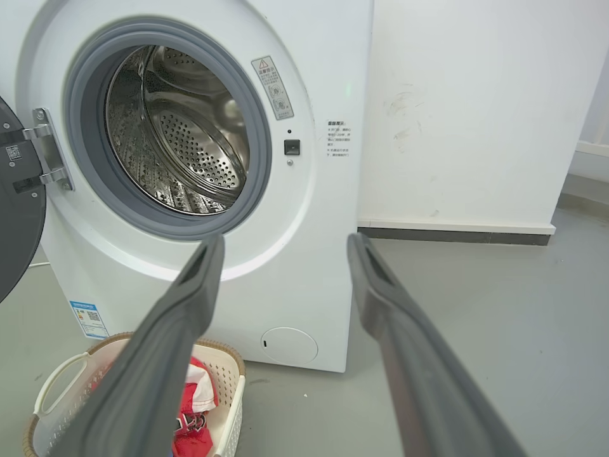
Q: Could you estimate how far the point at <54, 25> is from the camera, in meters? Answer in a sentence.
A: Looking through the camera, the point at <54, 25> is about 0.398 m away.
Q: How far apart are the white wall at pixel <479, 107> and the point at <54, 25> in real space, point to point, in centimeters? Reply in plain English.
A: Straight-line distance, the white wall at pixel <479, 107> to the point at <54, 25>: 99.4 cm.
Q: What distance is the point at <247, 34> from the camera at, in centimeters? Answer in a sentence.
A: The distance between the lens and the point at <247, 34> is 37.9 cm.
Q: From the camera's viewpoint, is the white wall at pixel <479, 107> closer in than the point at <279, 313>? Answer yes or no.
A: No
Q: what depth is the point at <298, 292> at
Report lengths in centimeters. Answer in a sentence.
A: The distance between the lens and the point at <298, 292> is 54.5 cm.
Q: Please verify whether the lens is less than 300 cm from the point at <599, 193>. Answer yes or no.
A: Yes
